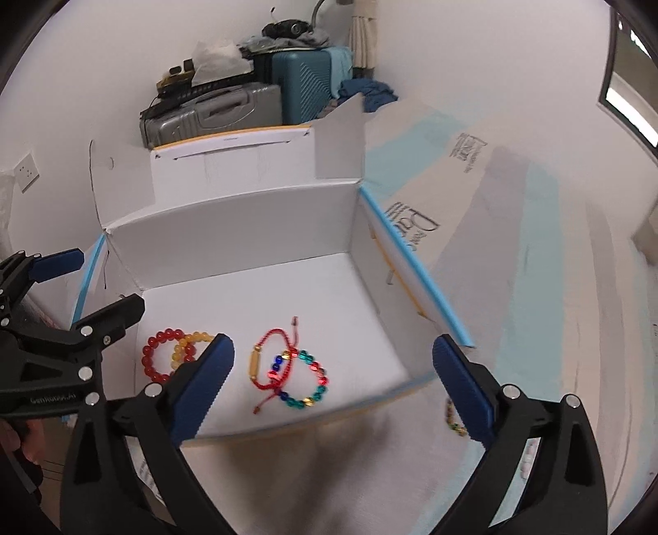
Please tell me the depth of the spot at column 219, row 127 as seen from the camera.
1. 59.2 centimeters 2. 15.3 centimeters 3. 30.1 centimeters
1. 59.2 centimeters
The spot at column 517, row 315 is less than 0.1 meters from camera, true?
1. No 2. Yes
1. No
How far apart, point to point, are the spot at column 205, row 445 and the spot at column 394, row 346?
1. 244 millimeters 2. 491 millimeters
1. 244 millimeters
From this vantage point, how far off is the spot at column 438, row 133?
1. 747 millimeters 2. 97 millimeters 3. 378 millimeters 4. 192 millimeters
1. 747 millimeters
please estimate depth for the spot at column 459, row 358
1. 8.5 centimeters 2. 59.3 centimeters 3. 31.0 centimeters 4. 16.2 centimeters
1. 8.5 centimeters
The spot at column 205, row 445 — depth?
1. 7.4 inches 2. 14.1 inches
1. 7.4 inches
